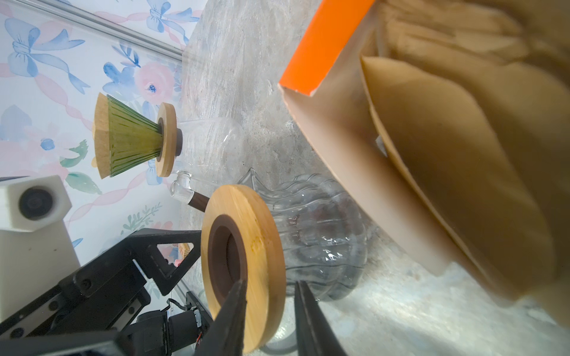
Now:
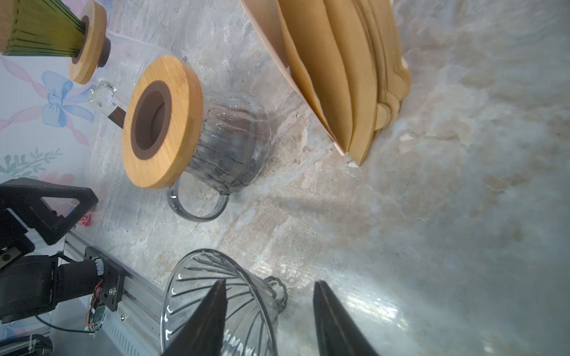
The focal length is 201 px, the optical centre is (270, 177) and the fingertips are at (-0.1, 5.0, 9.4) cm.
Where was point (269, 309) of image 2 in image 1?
out of view
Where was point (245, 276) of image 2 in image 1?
out of view
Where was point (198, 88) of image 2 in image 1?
[277, 246]
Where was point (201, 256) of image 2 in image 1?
out of view
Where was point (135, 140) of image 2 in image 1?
[214, 278]
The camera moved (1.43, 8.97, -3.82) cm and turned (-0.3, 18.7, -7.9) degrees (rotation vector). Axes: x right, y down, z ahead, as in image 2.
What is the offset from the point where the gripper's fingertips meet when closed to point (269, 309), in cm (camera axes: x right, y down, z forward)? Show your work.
Same point in image 1: out of view, so can't triangulate
Depth ≈ 12.1 cm
Right of the camera ≈ 0.0 cm
Down from the camera ≈ 7.5 cm
Offset = (right, down, depth) − fingertips = (0.0, 7.5, 12.1) − (-0.1, 5.0, 9.4) = (0.1, 2.5, 2.7) cm
Between the fingers? no
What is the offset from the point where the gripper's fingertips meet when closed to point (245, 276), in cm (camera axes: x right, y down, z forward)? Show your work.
Same point in image 1: out of view, so can't triangulate
Depth ≈ 11.9 cm
Right of the camera ≈ -1.4 cm
Down from the camera ≈ 5.5 cm
Offset = (right, down, depth) − fingertips = (-1.4, 5.5, 11.9) − (-0.1, 5.0, 9.4) = (-1.3, 0.5, 2.5) cm
Between the fingers? no
